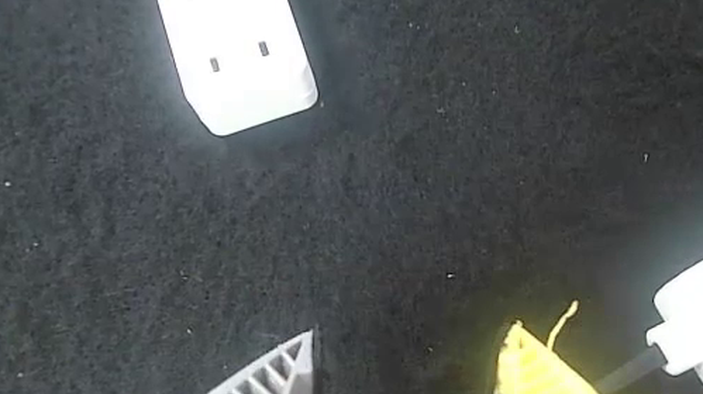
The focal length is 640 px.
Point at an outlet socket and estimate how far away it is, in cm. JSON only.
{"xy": [234, 30], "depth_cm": 14.9}
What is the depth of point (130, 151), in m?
0.167
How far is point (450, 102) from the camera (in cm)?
17.0
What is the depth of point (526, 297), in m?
0.161
